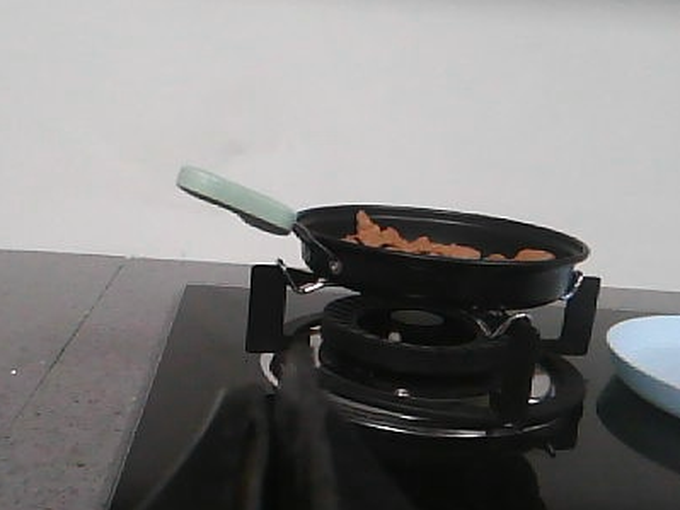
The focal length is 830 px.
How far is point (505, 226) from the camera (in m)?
0.527
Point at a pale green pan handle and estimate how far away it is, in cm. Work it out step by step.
Position in the image: (258, 208)
Edge pixels: (178, 173), (291, 225)
Size in the image = sqrt((291 - 178)**2 + (225 - 173)**2) = 124 px
Actual size ~ 6.1 cm
Distance from the camera = focal length * actual size / size in the image = 830 * 6.1 / 124 = 40.8 cm
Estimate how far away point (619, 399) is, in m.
0.469
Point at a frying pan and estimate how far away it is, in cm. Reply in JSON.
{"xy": [372, 270], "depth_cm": 41.1}
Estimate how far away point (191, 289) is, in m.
0.647
